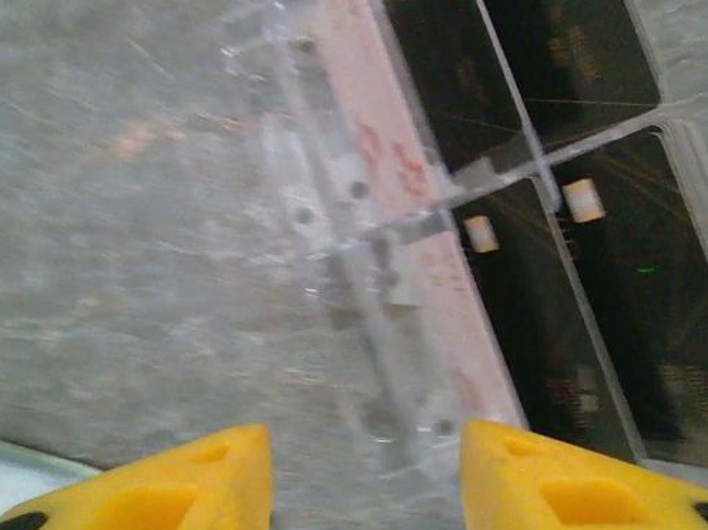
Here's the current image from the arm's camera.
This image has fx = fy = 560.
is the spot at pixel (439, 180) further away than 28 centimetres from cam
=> no
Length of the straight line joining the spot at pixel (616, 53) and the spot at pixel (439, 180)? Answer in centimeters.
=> About 6.9 centimetres.
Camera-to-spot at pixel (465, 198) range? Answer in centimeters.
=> About 17.2 centimetres from the camera.
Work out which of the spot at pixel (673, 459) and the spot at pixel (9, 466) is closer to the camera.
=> It looks like the spot at pixel (673, 459) is nearer.
